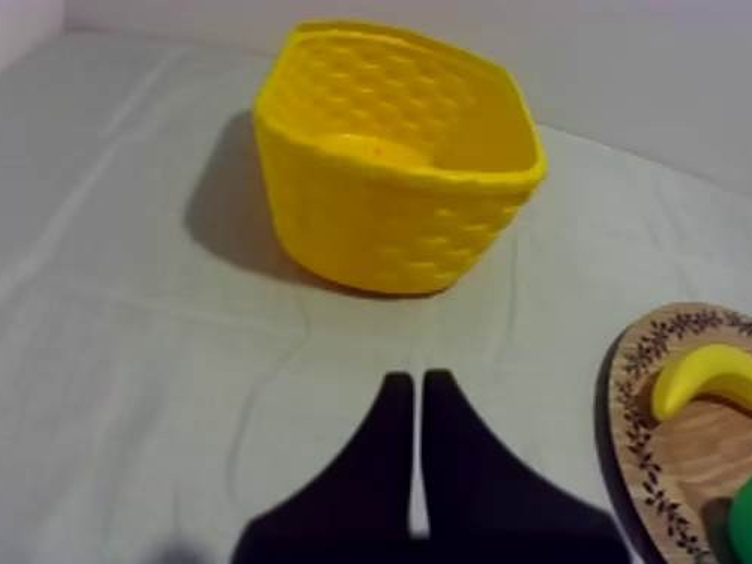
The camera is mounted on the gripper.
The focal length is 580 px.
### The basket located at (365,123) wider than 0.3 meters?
No.

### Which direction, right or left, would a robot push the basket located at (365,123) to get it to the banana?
Right.

